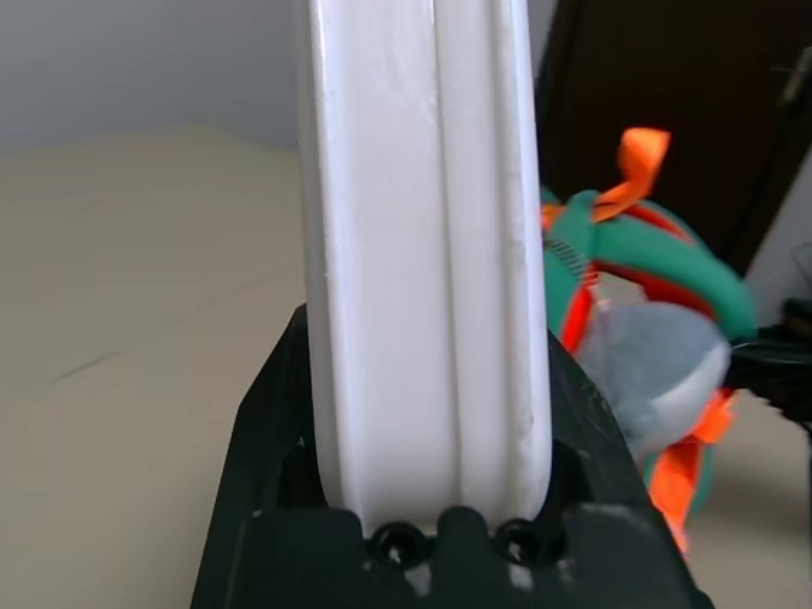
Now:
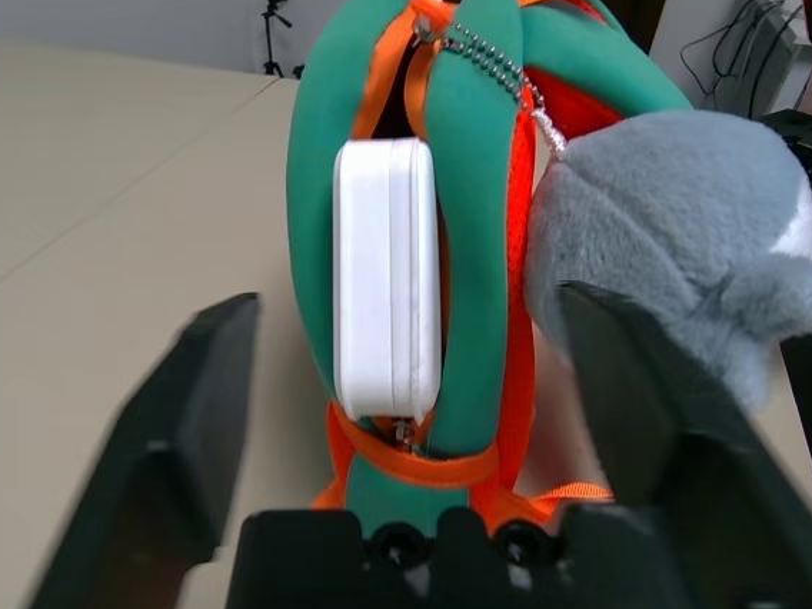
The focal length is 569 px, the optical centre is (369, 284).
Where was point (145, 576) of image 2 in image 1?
on the gripper
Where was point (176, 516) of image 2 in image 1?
on the gripper
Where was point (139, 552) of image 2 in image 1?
on the gripper
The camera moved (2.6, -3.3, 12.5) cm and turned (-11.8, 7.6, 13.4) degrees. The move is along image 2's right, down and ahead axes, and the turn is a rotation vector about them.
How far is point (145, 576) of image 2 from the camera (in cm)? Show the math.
In image 1: it moves with the camera, so can't triangulate
Depth by eye ≈ 7.9 cm
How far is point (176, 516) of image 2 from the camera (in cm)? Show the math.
In image 1: it moves with the camera, so can't triangulate
Depth by eye ≈ 8.8 cm
